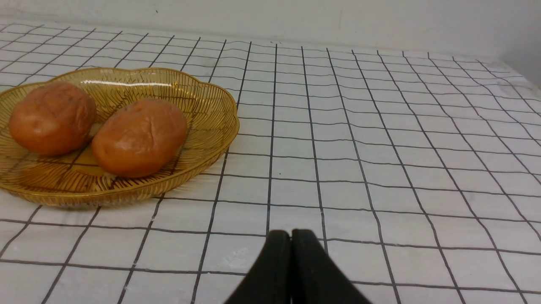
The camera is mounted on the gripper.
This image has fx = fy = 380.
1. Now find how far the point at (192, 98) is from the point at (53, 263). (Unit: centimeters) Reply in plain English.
The vector from the point at (53, 263) to the point at (192, 98) has a length of 24.5 cm.
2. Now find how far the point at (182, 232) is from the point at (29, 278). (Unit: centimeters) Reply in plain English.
The vector from the point at (29, 278) to the point at (182, 232) has a length of 10.6 cm.
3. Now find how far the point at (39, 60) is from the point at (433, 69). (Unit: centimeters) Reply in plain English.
The vector from the point at (433, 69) to the point at (39, 60) has a length of 63.9 cm.
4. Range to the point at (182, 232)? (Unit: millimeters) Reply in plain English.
The camera is separated from the point at (182, 232) by 308 mm.
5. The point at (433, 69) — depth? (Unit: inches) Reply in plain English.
Seen from the camera, the point at (433, 69) lies at a depth of 26.9 in.
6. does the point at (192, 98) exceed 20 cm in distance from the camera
yes
